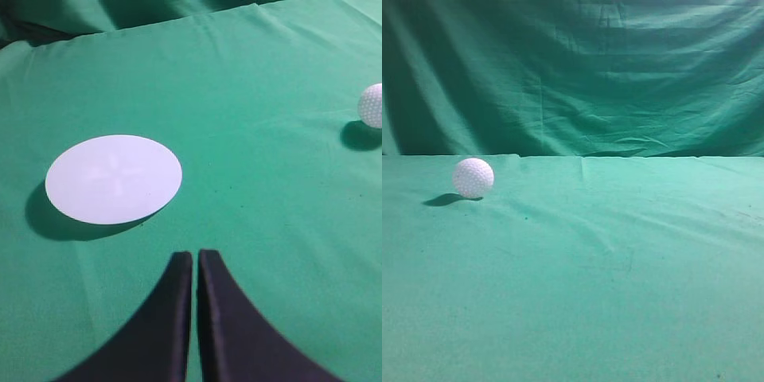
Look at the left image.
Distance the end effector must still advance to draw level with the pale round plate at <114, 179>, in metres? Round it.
0.23 metres
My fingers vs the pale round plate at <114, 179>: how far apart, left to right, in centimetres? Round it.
Left: 7 centimetres
